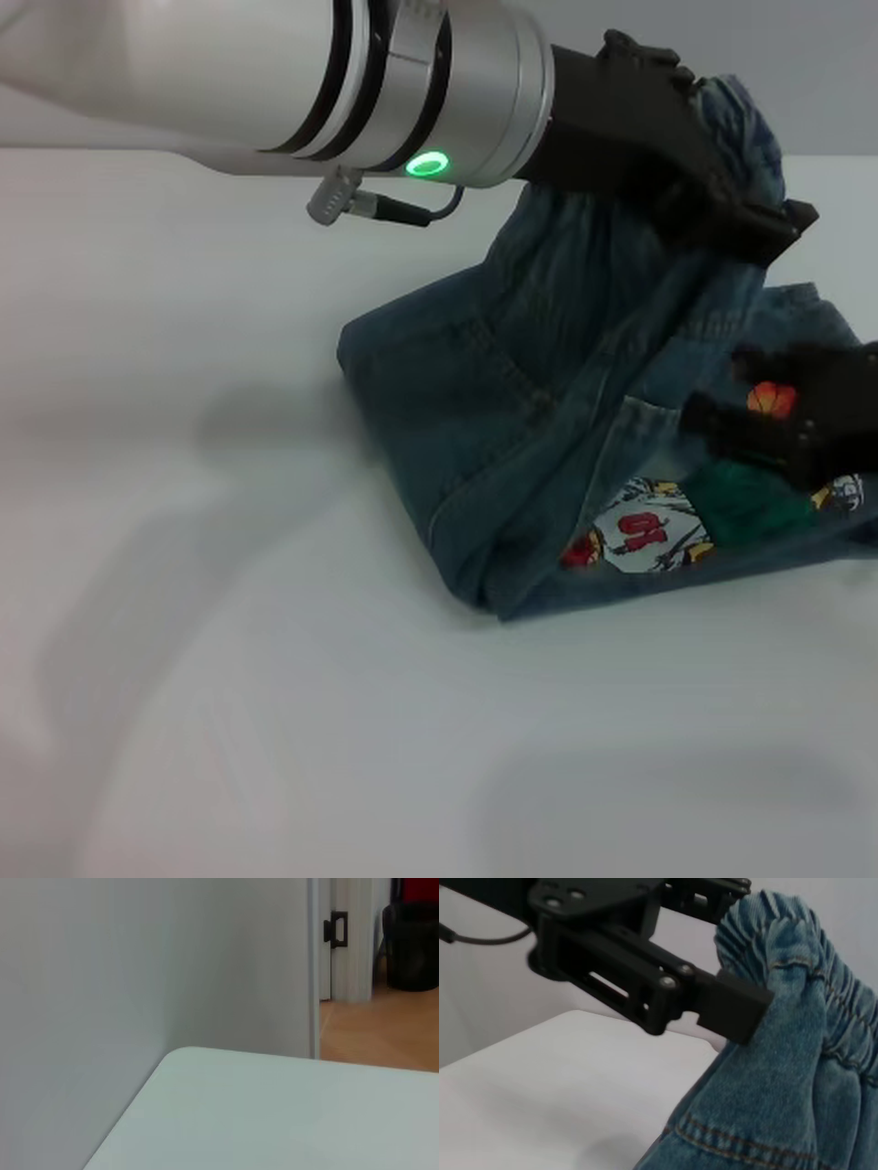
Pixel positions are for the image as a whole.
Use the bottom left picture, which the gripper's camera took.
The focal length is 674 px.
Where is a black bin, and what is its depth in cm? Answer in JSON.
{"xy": [416, 945], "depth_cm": 256.0}
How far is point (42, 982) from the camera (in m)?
0.517
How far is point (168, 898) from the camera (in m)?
0.717
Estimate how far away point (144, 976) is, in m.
0.685
